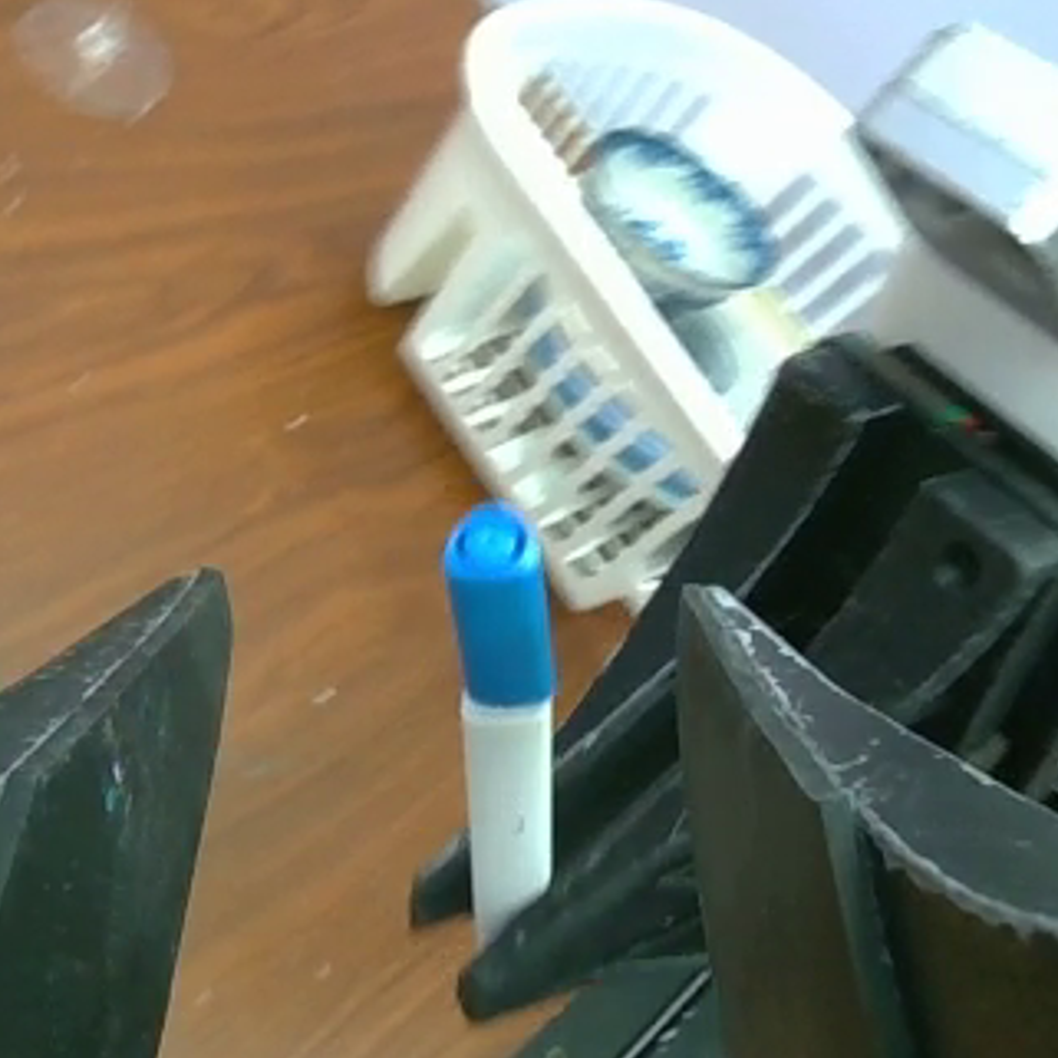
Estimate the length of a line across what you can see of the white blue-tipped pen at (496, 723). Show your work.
Real size ≈ 1.3 cm
Edge pixels: (461, 726), (553, 719)
Apparent size = √((553 − 461)² + (726 − 719)²) = 92 px
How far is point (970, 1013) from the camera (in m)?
0.055
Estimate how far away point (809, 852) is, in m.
0.082
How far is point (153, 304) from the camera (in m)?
0.618
